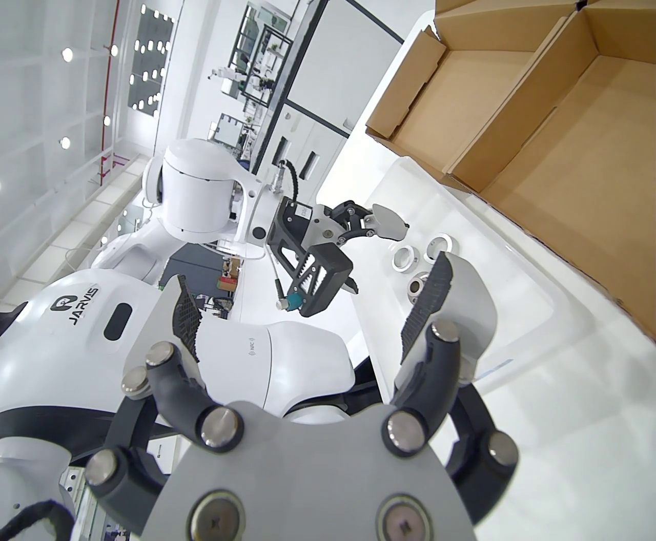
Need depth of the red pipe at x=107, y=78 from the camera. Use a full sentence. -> From the viewpoint of this photo, the red pipe at x=107, y=78 is 189.7 in away.
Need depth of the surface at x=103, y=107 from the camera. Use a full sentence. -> From the viewpoint of this photo, the surface at x=103, y=107 is 200.7 in away.
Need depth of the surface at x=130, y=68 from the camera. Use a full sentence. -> From the viewpoint of this photo, the surface at x=130, y=68 is 197.3 in away.
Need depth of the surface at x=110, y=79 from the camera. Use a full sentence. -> From the viewpoint of this photo, the surface at x=110, y=79 is 193.1 in away.
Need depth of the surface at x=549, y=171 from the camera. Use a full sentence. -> From the viewpoint of this photo, the surface at x=549, y=171 is 10.3 in away.
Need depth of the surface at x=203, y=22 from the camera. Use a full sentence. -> From the viewpoint of this photo, the surface at x=203, y=22 is 188.3 in away.
